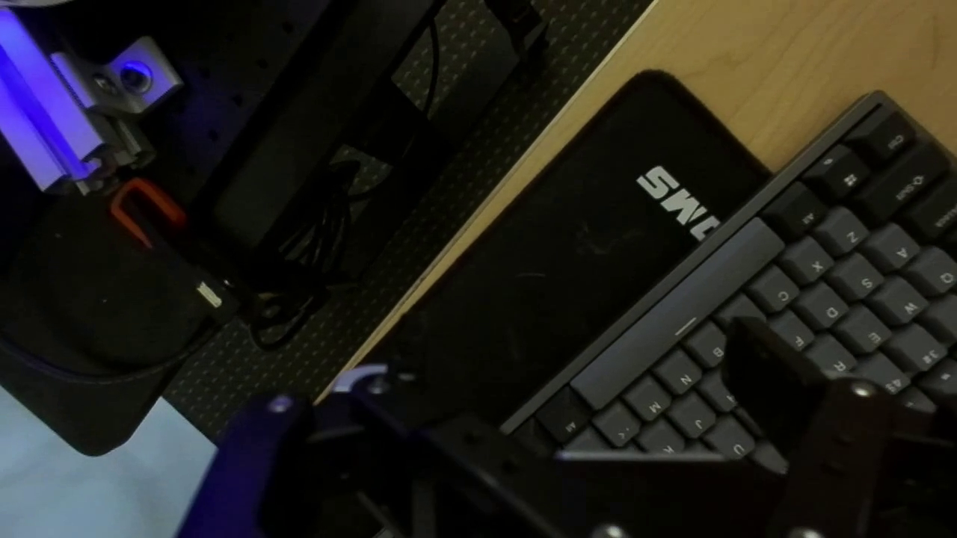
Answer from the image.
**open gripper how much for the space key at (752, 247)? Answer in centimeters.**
1.9 cm.

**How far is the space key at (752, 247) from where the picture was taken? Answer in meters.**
0.253 m.

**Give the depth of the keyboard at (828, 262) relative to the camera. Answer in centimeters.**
24.7 cm.

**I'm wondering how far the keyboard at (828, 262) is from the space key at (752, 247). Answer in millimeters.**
33 mm.

